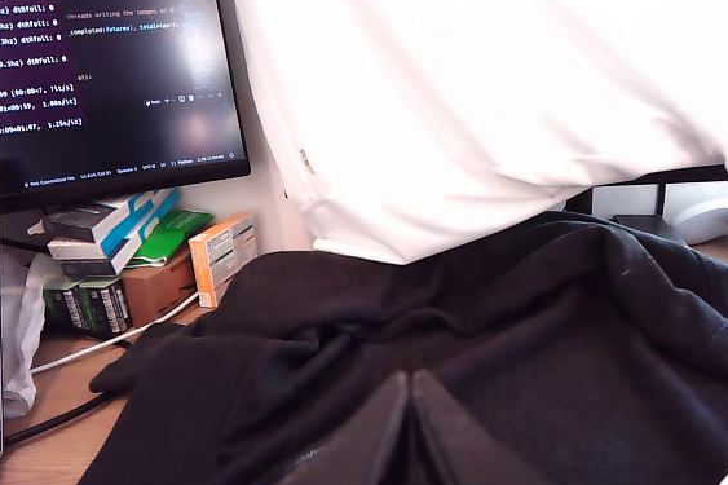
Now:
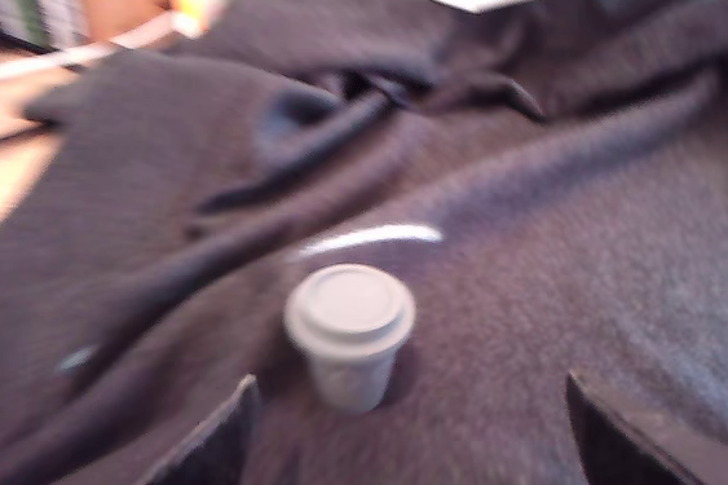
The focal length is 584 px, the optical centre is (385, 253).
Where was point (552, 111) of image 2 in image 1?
[472, 329]
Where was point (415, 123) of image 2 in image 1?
[373, 353]
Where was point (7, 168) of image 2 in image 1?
[85, 430]
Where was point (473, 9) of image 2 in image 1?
[403, 262]
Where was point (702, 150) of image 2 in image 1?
[579, 344]
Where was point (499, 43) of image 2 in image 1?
[429, 283]
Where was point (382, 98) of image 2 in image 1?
[348, 338]
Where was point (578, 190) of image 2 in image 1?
[488, 388]
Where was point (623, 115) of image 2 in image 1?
[516, 328]
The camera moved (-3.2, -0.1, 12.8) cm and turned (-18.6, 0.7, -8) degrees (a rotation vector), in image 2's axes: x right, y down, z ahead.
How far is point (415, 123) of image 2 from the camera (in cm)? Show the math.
In image 1: (373, 353)
Lens distortion: small
Without the rotation = (373, 353) rotated by (18.6, -0.7, 8) degrees = (365, 159)
Disparity in x = 365 - 415 = -50 px
Pixels from centre = 365 - 385 = -20 px
Depth = (focal length · move right - pixels from centre · move ahead) / disparity = (584 · (-3.2) - (-20) · 12.8) / (-50) = (-1868.8 - (-256)) / (-50) = -1612.8 / (-50) = 32.3 cm
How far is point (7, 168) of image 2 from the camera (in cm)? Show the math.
In image 1: (85, 430)
Lens distortion: small
Without the rotation = (85, 430) rotated by (18.6, -0.7, 8) degrees = (78, 194)
Disparity in x = 78 - 7 = 71 px
Pixels from centre = 78 - 385 = -307 px
Depth = (focal length · move right - pixels from centre · move ahead) / disparity = (584 · (-3.2) - (-307) · 12.8) / 71 = (-1868.8 - (-3929.6)) / 71 = 2060.8 / 71 = 29.0 cm
